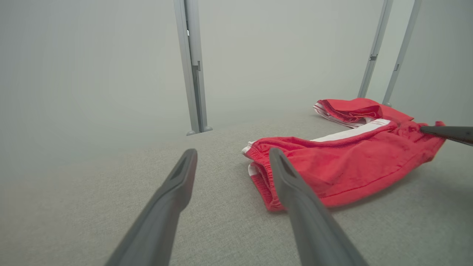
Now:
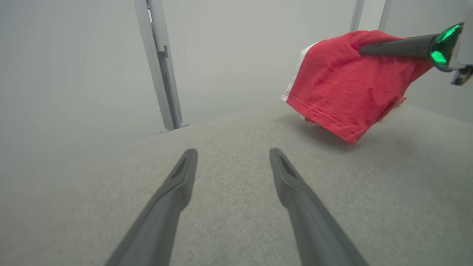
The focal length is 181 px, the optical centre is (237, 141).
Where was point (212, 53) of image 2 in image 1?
[238, 67]
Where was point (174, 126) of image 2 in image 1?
[200, 129]
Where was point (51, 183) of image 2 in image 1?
[113, 164]
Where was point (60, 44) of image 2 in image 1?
[116, 57]
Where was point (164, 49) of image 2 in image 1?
[197, 64]
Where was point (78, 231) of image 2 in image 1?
[138, 196]
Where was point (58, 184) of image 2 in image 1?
[118, 166]
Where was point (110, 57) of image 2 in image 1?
[153, 69]
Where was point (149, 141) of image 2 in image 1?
[183, 140]
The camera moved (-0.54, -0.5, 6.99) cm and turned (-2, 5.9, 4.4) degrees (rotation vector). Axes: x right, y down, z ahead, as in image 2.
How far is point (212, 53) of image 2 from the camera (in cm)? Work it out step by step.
In image 1: (238, 67)
Lens distortion: small
With the camera's turn undone = (238, 67) rotated by (2, -5.9, -4.4) degrees = (213, 60)
Shift in y = 60 - 53 = 7 px, too small to triangulate
Depth by eye ≈ 62.1 cm
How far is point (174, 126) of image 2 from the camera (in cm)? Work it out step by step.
In image 1: (200, 129)
Lens distortion: small
With the camera's turn undone = (200, 129) rotated by (2, -5.9, -4.4) degrees = (179, 126)
Shift in x = 179 - 174 = 5 px, too small to triangulate
Depth by eye ≈ 67.1 cm
